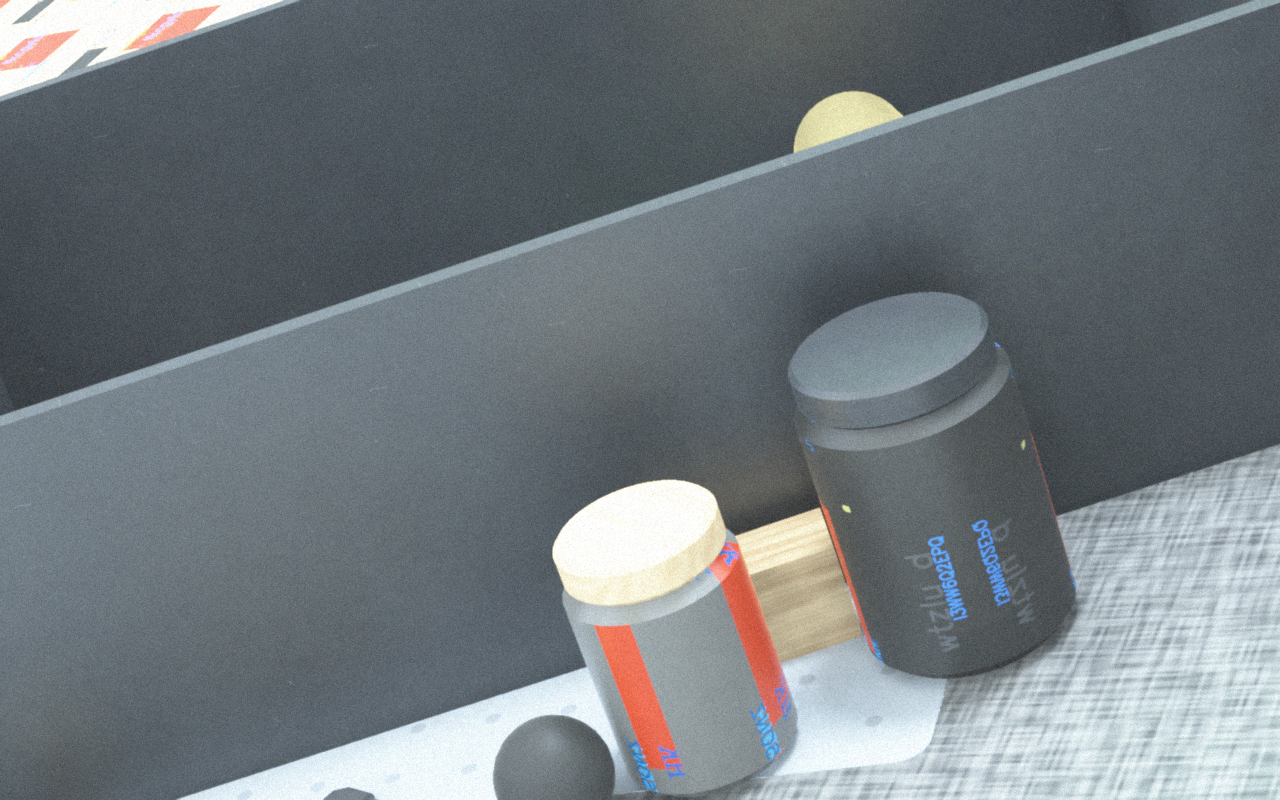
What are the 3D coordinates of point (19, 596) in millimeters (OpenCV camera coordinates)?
(-230, 73, 1138)

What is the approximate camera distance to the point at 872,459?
104.0 centimetres

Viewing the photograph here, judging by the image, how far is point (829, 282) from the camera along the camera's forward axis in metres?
1.112

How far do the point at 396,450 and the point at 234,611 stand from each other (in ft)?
0.294

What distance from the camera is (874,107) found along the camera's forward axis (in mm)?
1387

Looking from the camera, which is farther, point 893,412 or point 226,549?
point 226,549

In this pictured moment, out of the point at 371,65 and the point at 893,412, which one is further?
the point at 371,65

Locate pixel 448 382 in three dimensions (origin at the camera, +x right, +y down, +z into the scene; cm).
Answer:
(-7.0, -0.6, 111.6)

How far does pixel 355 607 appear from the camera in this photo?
3.778 ft

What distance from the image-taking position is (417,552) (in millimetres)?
1144

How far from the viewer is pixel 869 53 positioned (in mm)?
1490

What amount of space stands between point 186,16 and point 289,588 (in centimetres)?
430.5

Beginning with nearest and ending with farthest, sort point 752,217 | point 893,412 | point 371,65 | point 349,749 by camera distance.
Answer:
1. point 893,412
2. point 752,217
3. point 349,749
4. point 371,65

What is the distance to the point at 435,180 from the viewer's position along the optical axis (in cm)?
149.8

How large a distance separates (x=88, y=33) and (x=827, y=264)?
14.729 feet

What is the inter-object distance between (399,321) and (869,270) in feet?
0.560

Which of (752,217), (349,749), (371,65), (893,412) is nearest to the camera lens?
(893,412)

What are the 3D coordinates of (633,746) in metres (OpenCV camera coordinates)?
(-0.002, 0.120, 1.063)

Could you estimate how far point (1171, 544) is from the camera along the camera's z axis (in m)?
1.118

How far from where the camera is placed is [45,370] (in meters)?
1.523

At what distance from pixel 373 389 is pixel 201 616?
4.45 inches

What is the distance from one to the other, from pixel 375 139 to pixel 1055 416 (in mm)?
464
